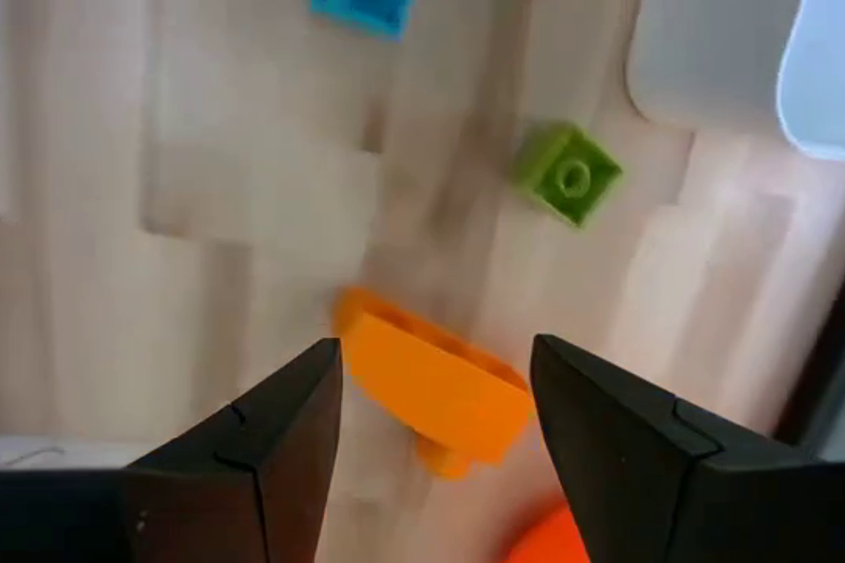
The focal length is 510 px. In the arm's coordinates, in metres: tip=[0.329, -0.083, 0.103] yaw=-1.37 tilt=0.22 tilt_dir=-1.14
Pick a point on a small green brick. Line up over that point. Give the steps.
Small green brick: at (567, 172)
Going straight down, the gripper lands at: (368, 240)
Error right in the image ≈ 0.078 m
Error up in the image ≈ 0.029 m
Image right, in the arm's axes = (cos(yaw), sin(yaw)) = (cos(-1.37), sin(-1.37)) = (0.199, -0.980)
Image up, in the arm's axes = (-sin(yaw), cos(yaw)) = (0.980, 0.199)
Move = error right × image right + error up × image up = 0.078 × (0.199, -0.980) + 0.029 × (0.980, 0.199) = (0.044, -0.071) m
Target = tip + move = (0.329, -0.083) + (0.044, -0.071) = (0.373, -0.154) m
Length of the move = √(0.044² + (-0.071)²) = 0.084 m
Lined up to begin with (within 0.02 m)? 0.084 ≥ 0.02, so no
